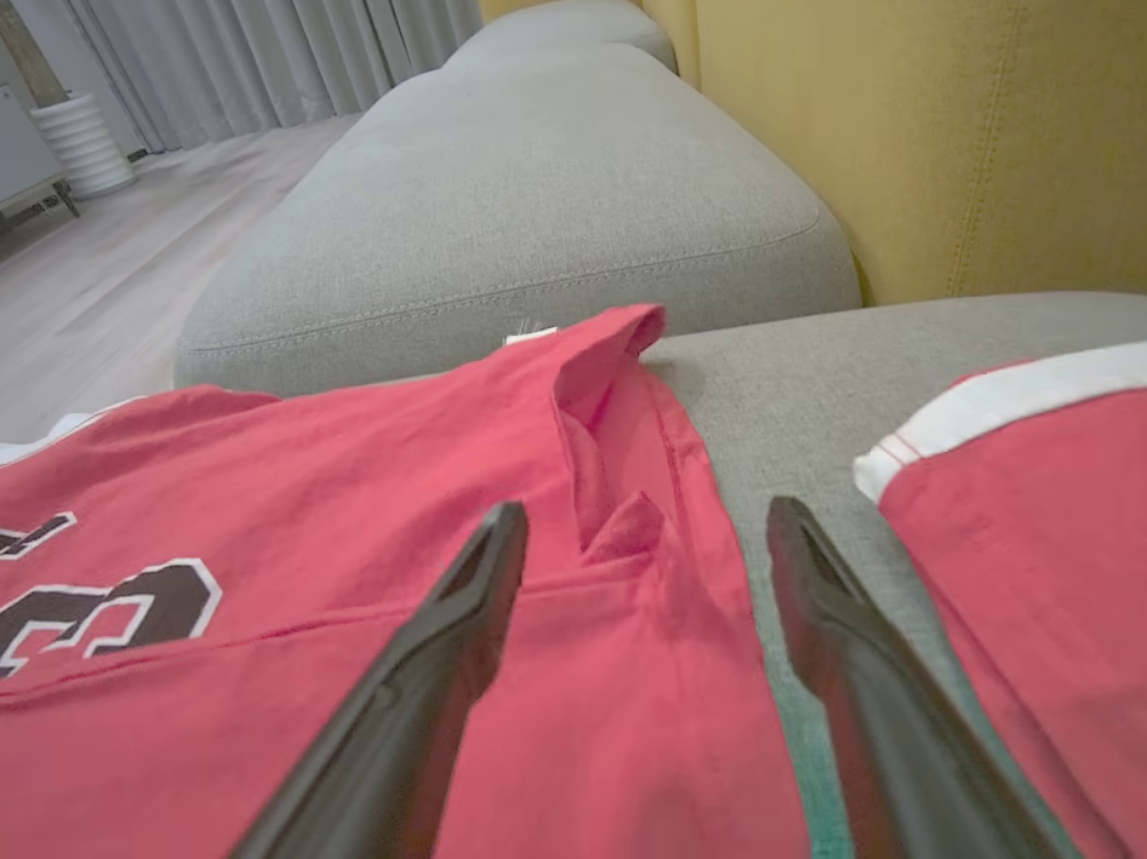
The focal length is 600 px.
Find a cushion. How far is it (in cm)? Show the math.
Location: (543, 190)
Endpoints: (237, 251), (783, 165)
Span in pixels = sqrt((783 - 237)^2 + (251 - 165)^2) = 553 px
True span: about 48.1 cm
Distance = focal length * true span / span in pixels = 600 * 48.1 / 553 = 52.2 cm
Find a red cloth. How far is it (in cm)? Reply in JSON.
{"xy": [107, 754], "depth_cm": 13.2}
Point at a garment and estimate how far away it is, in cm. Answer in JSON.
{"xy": [1141, 493], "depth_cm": 11.8}
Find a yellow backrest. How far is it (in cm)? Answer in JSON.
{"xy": [1050, 136], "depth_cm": 33.2}
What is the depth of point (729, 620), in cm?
14.0
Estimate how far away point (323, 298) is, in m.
0.430
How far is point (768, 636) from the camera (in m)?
0.144
